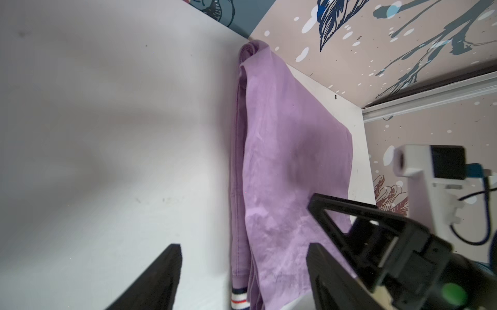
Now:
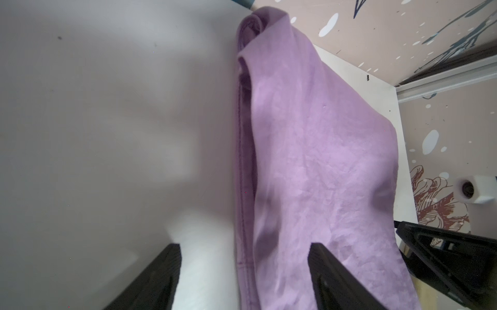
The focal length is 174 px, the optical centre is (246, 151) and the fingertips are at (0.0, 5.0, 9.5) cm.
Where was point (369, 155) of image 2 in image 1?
[328, 152]
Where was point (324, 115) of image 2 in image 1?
[292, 112]
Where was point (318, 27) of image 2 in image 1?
[294, 55]
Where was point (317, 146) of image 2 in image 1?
[286, 132]
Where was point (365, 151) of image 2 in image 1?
[325, 148]
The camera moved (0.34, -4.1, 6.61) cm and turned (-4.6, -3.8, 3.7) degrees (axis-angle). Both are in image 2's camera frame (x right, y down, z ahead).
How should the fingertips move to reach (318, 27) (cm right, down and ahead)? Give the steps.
Same point in image 1: (294, 55)
Lens distortion: small, but non-square pixels can throw off triangulation
Depth ~ 21.5 cm
Right of the camera ~ 9.0 cm
Down from the camera ~ -14.5 cm
From the fingertips = (right, down, depth) - fingertips = (9.0, -14.5, 21.5) - (0.0, 5.0, 9.5) = (9.0, -19.5, 12.0) cm
Would the fingertips close on that exact spot? no
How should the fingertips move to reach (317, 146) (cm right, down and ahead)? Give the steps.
Same point in image 1: (286, 132)
Lens distortion: small
Corrected for the turn = (286, 132) rotated by (4.6, 3.8, -3.7) degrees = (297, 114)
Shift in y = 114 - 146 = -32 px
Pixels from centre = 114 - 151 = -37 px
Depth = (focal length * move down - pixels from centre * move ahead) / shift = (174 * (-4.1) - (-37) * 6.61) / (-32) = (-713.4 - (-244.57)) / (-32) = -468.83 / (-32) = 14.7 cm
Right of the camera = (x - centre x) * depth / focal length = (317 - 246) * 14.7 / 174 = 6.0 cm
Down from the camera = (y - centre y) * depth / focal length = (146 - 151) * 14.7 / 174 = -0.4 cm
From the fingertips = (right, down, depth) - fingertips = (6.0, -0.4, 14.7) - (0.0, 5.0, 9.5) = (6.0, -5.4, 5.2) cm
Would the fingertips close on that exact spot? no
